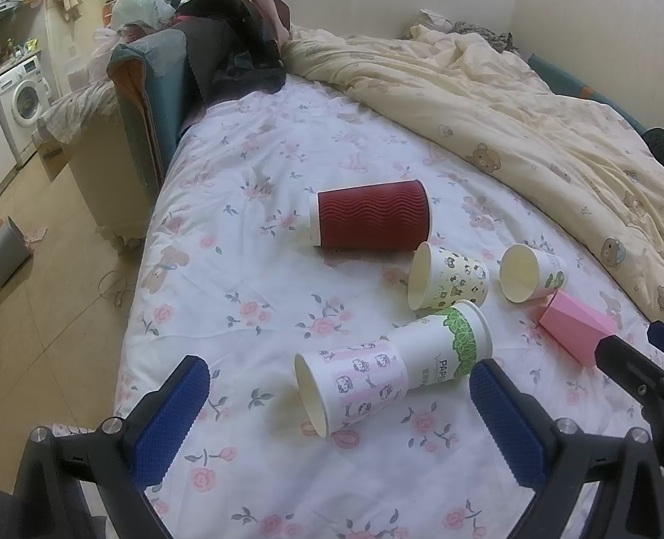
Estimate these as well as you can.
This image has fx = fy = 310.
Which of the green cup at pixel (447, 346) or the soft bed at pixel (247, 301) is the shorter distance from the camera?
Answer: the green cup
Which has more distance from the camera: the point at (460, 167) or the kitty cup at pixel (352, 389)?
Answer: the point at (460, 167)
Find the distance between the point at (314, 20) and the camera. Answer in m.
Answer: 1.059 m
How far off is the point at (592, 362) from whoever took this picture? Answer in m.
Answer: 0.253 m
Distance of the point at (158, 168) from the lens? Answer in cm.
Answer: 43.7 cm
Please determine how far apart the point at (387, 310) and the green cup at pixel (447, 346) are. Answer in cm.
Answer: 9.4 cm
